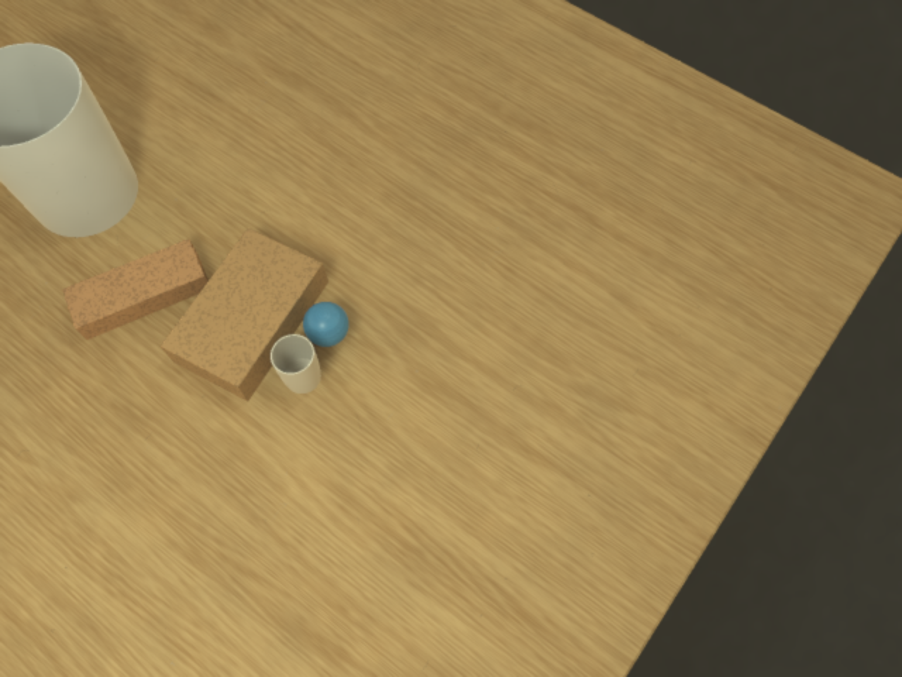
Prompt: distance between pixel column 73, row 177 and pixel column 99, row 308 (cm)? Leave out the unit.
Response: 11.4

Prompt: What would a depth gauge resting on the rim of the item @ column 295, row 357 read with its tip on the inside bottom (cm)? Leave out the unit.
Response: 4.5

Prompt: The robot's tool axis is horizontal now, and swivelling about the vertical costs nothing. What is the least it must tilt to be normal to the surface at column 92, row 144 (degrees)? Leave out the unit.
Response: 1

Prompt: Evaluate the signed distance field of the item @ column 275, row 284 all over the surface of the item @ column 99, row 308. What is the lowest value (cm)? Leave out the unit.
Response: 1.2

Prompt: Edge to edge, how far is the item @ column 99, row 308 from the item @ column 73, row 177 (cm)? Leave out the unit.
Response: 6.1

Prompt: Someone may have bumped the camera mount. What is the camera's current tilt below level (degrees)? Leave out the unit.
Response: 65

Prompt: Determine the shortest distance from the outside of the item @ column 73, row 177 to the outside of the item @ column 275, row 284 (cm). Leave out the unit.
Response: 13.1

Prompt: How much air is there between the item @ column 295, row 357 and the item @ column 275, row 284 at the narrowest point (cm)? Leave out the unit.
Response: 1.2

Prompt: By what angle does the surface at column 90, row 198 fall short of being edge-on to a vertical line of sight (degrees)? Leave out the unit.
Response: 2

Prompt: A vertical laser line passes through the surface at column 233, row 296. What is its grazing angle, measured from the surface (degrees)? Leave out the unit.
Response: 90

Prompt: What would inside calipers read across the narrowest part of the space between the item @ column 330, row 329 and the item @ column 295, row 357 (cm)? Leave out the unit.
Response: 0.9

